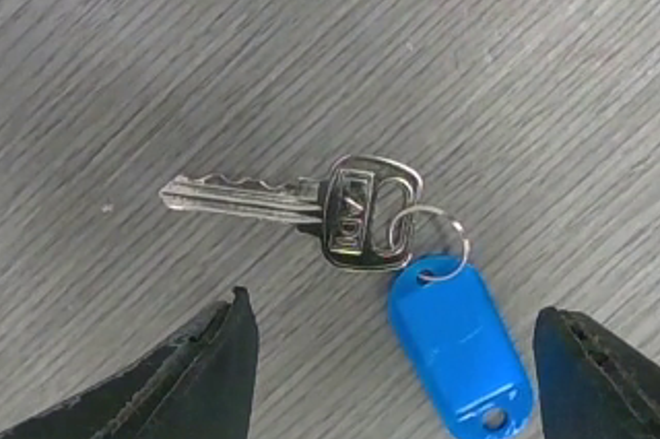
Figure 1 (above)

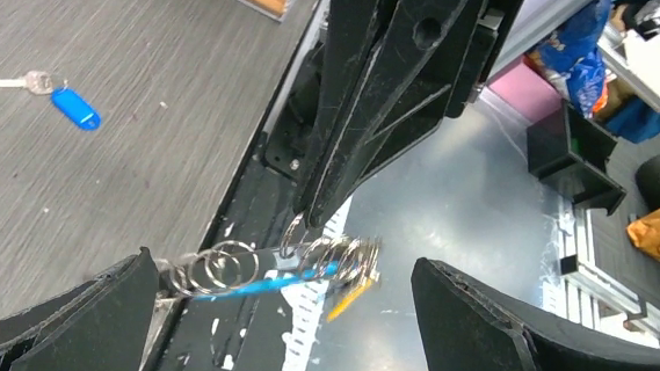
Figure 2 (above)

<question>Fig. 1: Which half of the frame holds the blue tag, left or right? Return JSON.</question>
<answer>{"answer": "right"}</answer>
